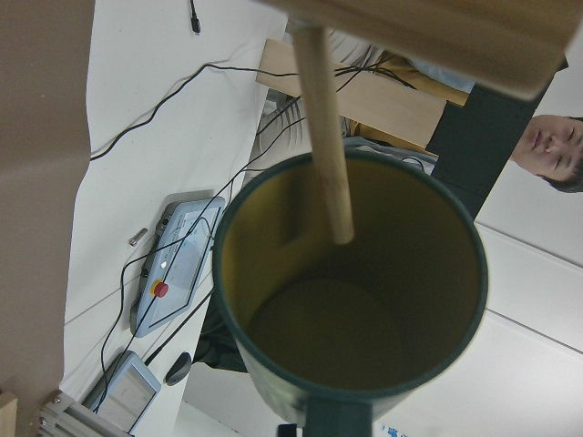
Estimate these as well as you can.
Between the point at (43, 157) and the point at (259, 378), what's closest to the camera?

the point at (259, 378)

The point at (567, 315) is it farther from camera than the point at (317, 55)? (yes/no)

yes

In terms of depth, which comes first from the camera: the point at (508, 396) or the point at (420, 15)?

the point at (420, 15)

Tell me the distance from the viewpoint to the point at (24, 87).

305 mm

